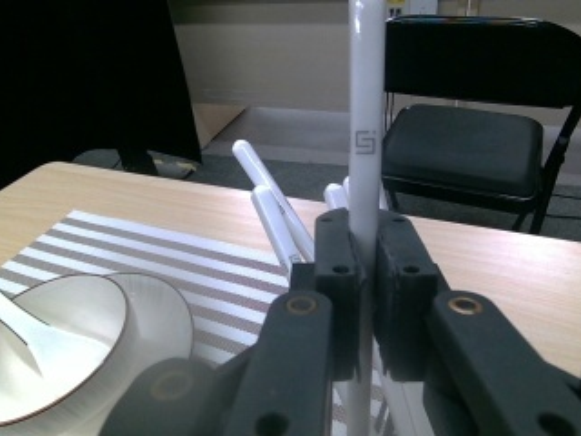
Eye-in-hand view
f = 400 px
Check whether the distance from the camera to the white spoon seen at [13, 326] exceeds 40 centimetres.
No.
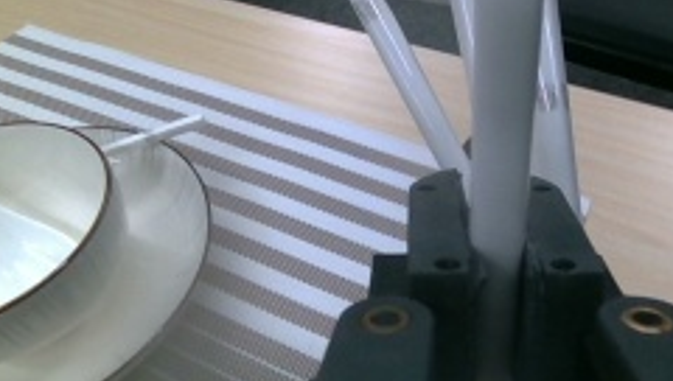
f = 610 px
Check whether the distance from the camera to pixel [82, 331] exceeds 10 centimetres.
Yes.
